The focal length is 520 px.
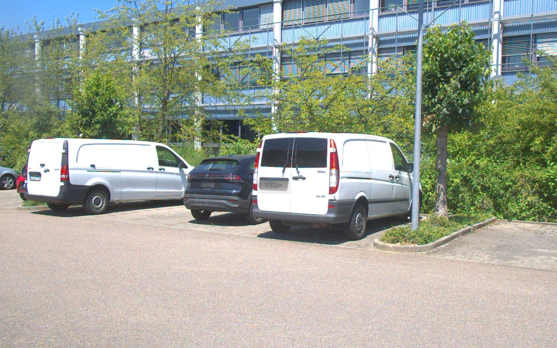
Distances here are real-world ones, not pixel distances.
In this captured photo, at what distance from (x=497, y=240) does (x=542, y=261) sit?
1.78m

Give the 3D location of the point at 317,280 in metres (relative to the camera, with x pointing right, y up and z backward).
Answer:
(0.49, -1.27, -6.53)

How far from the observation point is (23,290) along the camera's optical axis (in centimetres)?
628

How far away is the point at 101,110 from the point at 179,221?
19.0 feet

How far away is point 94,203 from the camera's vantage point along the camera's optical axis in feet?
44.4

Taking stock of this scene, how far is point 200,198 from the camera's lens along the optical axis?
11.5 m

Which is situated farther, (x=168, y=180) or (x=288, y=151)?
(x=168, y=180)

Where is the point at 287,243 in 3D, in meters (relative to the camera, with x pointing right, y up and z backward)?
(0.16, -1.18, -9.34)

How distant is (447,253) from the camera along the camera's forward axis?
26.7 feet

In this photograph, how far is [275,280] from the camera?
6.56 m

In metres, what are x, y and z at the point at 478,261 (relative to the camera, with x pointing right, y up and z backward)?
(2.92, -1.23, -7.56)

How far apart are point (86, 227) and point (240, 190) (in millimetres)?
3373

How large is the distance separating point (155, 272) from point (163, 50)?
17535 mm

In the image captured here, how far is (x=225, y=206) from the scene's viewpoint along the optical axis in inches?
441

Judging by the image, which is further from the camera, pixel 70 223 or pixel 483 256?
pixel 70 223

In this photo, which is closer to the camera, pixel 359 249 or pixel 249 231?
pixel 359 249

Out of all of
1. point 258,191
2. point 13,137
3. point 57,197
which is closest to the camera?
point 258,191

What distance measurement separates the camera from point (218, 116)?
3278cm

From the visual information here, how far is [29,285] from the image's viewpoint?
21.0 ft

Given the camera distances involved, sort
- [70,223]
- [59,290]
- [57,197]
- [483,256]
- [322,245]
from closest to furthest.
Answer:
[59,290] → [483,256] → [322,245] → [70,223] → [57,197]

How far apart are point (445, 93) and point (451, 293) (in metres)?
4.44

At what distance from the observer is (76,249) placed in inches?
344

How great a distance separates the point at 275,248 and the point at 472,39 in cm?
539
